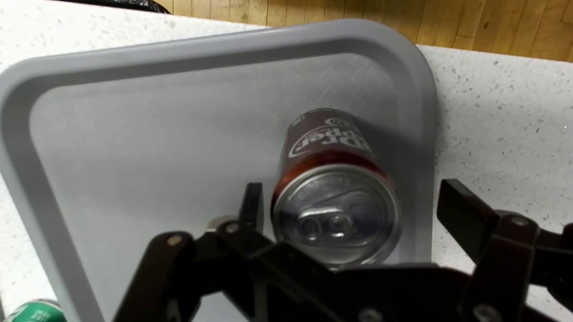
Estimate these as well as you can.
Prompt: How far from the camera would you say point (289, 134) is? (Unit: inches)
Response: 7.8 in.

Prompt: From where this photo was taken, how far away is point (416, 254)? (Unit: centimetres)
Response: 25.4 cm.

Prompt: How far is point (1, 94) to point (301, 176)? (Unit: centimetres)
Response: 21.6 cm.

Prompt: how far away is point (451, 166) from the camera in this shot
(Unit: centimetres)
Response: 23.7 cm.

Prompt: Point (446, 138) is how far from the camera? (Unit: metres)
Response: 0.231 m.

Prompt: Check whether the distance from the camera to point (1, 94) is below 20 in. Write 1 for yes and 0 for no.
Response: 1

